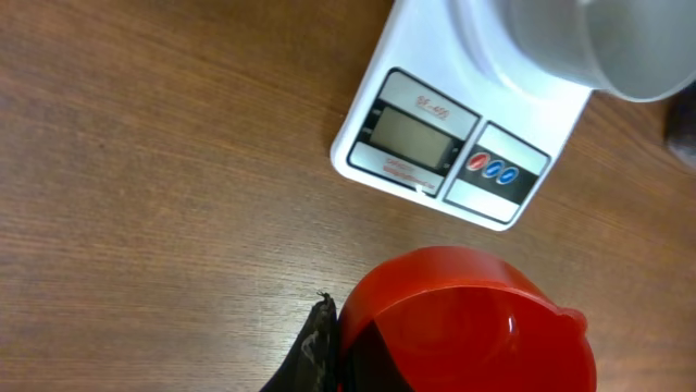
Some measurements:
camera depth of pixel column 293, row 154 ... 194 mm
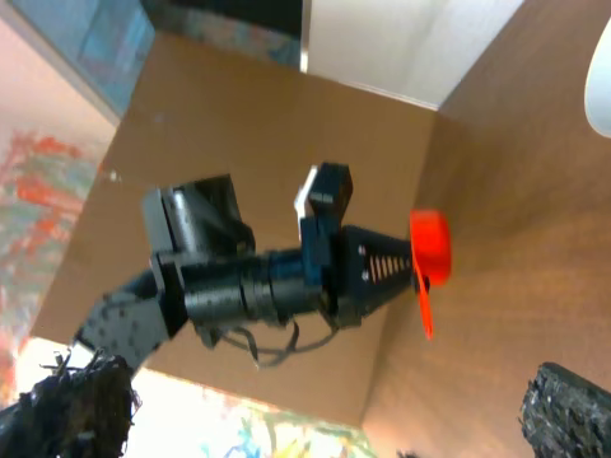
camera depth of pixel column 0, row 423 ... 67 mm
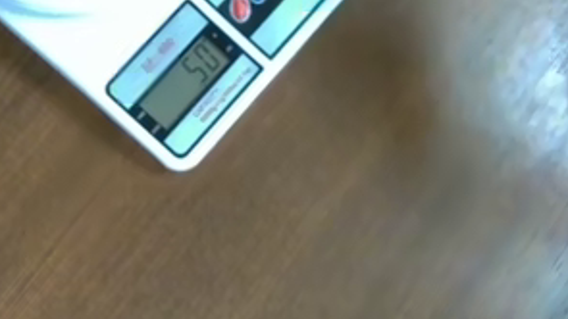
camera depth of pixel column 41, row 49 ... 310 mm
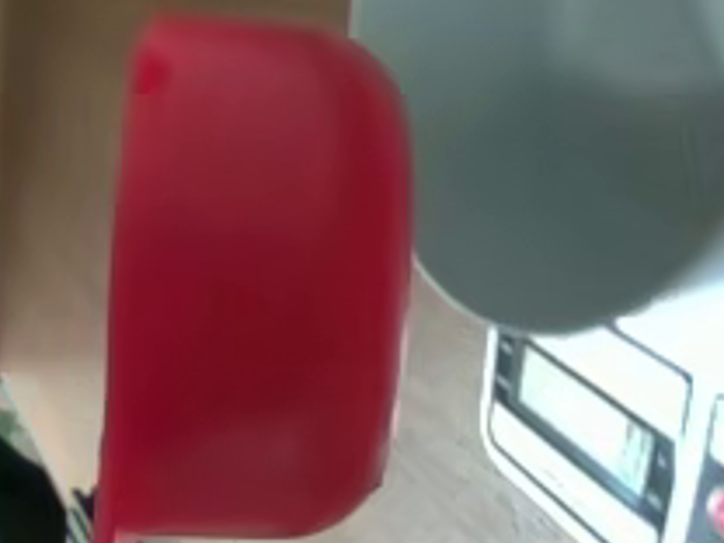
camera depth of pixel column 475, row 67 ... 254 mm
